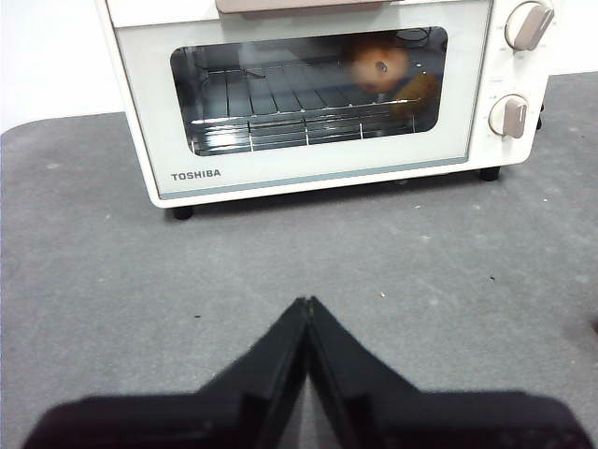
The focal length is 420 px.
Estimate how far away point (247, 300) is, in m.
0.311
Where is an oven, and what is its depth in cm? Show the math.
Pixel: (460, 83)
Endpoints: (125, 103), (541, 103)
Apparent size = 541 - 125 = 416 px
Real size ~ 35.2 cm
Depth = focal length * real size / apparent size = 420 * 35.2 / 416 = 35.5 cm
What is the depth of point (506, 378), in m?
0.246
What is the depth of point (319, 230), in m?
0.382
